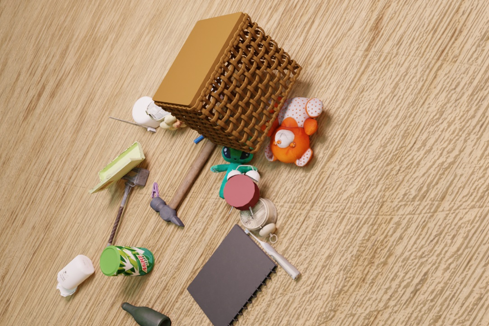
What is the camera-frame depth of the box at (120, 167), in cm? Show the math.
Edges: (88, 192), (142, 149)
Real size parallel to the image plane ≈ 21.5 cm
Size in the image = √((142 - 88)² + (192 - 149)²) = 69 px
Focal length ≈ 420 px
Depth = focal length × real size / size in the image = 420 × 21.5 / 69 = 130.9 cm
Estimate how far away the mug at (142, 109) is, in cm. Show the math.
Edges: (145, 96), (145, 126)
Real size parallel to the image plane ≈ 9.8 cm
Size in the image = 126 - 96 = 30 px
Depth = focal length × real size / size in the image = 420 × 9.8 / 30 = 137.2 cm
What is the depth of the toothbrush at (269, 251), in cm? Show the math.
Edges: (245, 229), (296, 278)
Real size parallel to the image plane ≈ 17.5 cm
Size in the image = √((296 - 245)² + (278 - 229)²) = 71 px
Depth = focal length × real size / size in the image = 420 × 17.5 / 71 = 103.5 cm
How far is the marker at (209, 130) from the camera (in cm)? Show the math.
Edges: (198, 121), (228, 140)
Real size parallel to the image plane ≈ 10.5 cm
Size in the image = √((228 - 198)² + (140 - 121)²) = 36 px
Depth = focal length × real size / size in the image = 420 × 10.5 / 36 = 122.5 cm
